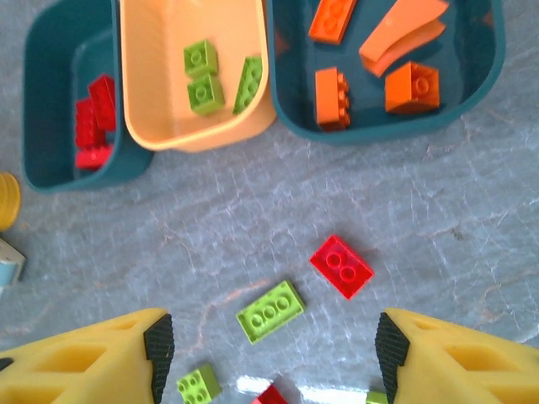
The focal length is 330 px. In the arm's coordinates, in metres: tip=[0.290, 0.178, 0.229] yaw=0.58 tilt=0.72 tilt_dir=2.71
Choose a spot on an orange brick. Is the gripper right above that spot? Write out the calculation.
Orange brick: pixel (330, 82)
Where the gripper would land: (373, 272)
Gap right in the picture ~ -0.027 m
Gap up in the picture ~ 0.162 m
Picture right, in the arm's axes = (cos(yaw), sin(yaw)) = (cos(0.58), sin(0.58)) = (0.836, 0.548)
Picture up, in the arm's axes = (-sin(yaw), cos(yaw)) = (-0.548, 0.836)
Move = gap right * picture right + gap up * picture up = -0.027 * (0.836, 0.548) + 0.162 * (-0.548, 0.836) = (-0.111, 0.121) m
Goal = tip + move = (0.290, 0.178) + (-0.111, 0.121) = (0.179, 0.299) m
Length of the move = sqrt((-0.111)**2 + 0.121**2) = 0.164 m
Lined up (within 0.02 m)? 0.164 >= 0.02, so no
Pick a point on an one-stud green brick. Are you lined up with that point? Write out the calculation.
One-stud green brick: pixel (199, 55)
Where the gripper would land: (373, 272)
Gap right in the picture ~ -0.175 m
Gap up in the picture ~ 0.231 m
Picture right, in the arm's axes = (cos(yaw), sin(yaw)) = (cos(0.58), sin(0.58)) = (0.836, 0.548)
Picture up, in the arm's axes = (-sin(yaw), cos(yaw)) = (-0.548, 0.836)
Move = gap right * picture right + gap up * picture up = -0.175 * (0.836, 0.548) + 0.231 * (-0.548, 0.836) = (-0.273, 0.097) m
Goal = tip + move = (0.290, 0.178) + (-0.273, 0.097) = (0.017, 0.275) m
Length of the move = sqrt((-0.273)**2 + 0.097**2) = 0.290 m
Lined up (within 0.02 m)? 0.290 >= 0.02, so no
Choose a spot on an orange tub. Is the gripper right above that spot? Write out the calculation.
Orange tub: pixel (157, 29)
Where the gripper would land: (373, 272)
Gap right in the picture ~ -0.238 m
Gap up in the picture ~ 0.281 m
Picture right, in the arm's axes = (cos(yaw), sin(yaw)) = (cos(0.58), sin(0.58)) = (0.836, 0.548)
Picture up, in the arm's axes = (-sin(yaw), cos(yaw)) = (-0.548, 0.836)
Move = gap right * picture right + gap up * picture up = -0.238 * (0.836, 0.548) + 0.281 * (-0.548, 0.836) = (-0.353, 0.104) m
Goal = tip + move = (0.290, 0.178) + (-0.353, 0.104) = (-0.063, 0.282) m
Length of the move = sqrt((-0.353)**2 + 0.104**2) = 0.368 m
Lined up (within 0.02 m)? 0.368 >= 0.02, so no
